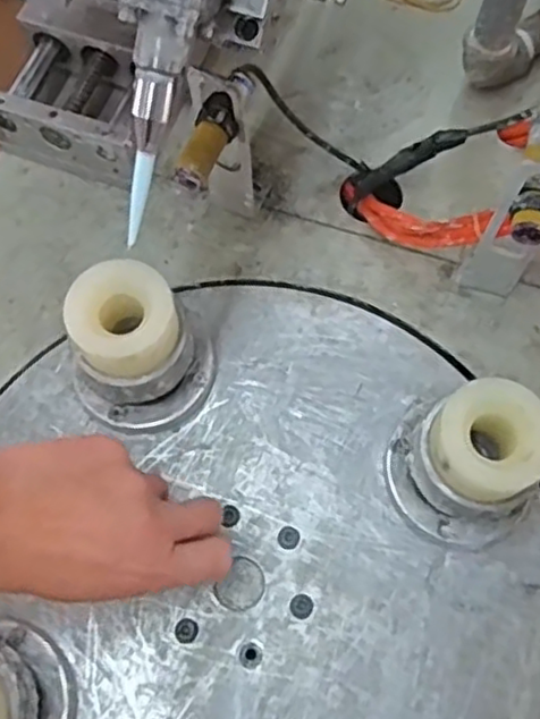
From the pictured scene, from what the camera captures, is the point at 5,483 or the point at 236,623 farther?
the point at 236,623

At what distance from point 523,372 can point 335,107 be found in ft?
0.732

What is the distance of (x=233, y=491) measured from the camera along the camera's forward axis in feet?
1.400

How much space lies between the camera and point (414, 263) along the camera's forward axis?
0.474 metres

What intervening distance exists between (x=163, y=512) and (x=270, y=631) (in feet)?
0.317

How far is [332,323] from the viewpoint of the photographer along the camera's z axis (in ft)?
1.508

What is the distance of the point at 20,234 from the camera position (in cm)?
47.7

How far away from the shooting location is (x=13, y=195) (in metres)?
0.486

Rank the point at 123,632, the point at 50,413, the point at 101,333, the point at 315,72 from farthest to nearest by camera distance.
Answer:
1. the point at 315,72
2. the point at 50,413
3. the point at 123,632
4. the point at 101,333

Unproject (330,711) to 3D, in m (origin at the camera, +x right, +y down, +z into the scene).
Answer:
(0.031, 0.174, 0.390)

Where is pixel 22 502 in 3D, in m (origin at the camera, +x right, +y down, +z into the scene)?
(-0.103, 0.059, 0.320)

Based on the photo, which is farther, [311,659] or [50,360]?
[50,360]

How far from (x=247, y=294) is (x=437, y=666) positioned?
232 mm

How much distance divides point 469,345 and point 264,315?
0.411 feet

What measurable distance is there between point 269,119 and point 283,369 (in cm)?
18.2

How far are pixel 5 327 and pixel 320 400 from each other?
196mm

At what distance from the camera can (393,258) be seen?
47.6cm

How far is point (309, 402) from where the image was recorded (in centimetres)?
44.3

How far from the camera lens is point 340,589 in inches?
16.08

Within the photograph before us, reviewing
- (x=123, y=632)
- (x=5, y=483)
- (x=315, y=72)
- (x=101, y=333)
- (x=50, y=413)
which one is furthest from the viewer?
(x=315, y=72)

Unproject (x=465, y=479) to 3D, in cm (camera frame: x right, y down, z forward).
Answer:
(9.0, 5.4, 34.8)

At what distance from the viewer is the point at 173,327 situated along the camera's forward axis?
37.9 cm
